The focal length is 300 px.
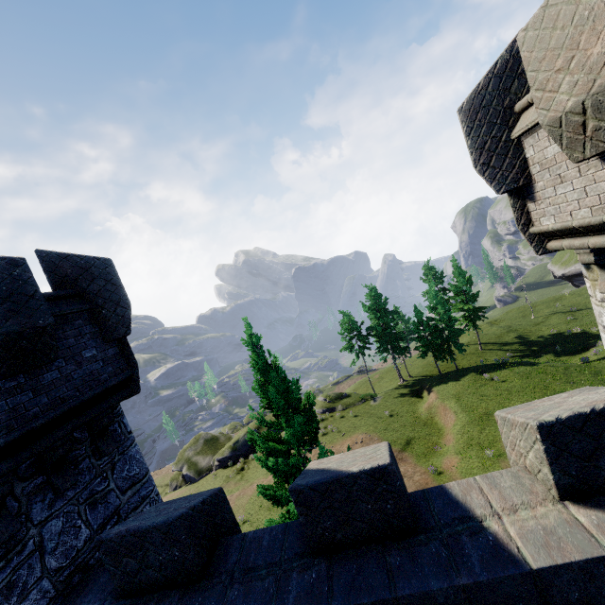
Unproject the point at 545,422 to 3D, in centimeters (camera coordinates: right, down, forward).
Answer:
(271, 133, 337)

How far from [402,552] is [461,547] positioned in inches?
26.1

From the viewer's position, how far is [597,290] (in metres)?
5.33

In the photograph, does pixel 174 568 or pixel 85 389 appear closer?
pixel 174 568

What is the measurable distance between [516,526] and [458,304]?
4114cm

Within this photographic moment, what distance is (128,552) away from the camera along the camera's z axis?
167 inches

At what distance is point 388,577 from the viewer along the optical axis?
3.34 m

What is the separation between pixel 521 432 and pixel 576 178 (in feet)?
12.1

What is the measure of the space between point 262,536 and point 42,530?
3.57 metres

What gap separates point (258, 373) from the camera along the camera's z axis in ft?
35.3

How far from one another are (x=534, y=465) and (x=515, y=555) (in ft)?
3.71

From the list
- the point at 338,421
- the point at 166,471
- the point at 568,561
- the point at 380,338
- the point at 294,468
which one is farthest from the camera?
the point at 166,471

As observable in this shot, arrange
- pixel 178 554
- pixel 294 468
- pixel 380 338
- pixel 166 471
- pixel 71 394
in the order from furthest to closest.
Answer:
pixel 166 471 → pixel 380 338 → pixel 294 468 → pixel 71 394 → pixel 178 554

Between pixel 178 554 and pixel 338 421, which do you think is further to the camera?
pixel 338 421

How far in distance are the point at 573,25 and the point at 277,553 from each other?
7.14 meters

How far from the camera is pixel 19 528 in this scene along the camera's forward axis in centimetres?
441

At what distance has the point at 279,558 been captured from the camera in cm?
407

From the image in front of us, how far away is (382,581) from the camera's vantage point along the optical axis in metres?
3.32

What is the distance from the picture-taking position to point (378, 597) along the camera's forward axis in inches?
125

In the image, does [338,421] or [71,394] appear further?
[338,421]

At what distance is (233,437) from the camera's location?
47406 mm

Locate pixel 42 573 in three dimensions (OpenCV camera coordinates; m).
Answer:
(-4.00, 4.15, 4.64)

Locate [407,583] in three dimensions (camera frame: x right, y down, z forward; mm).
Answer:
(1118, 2983, 3209)
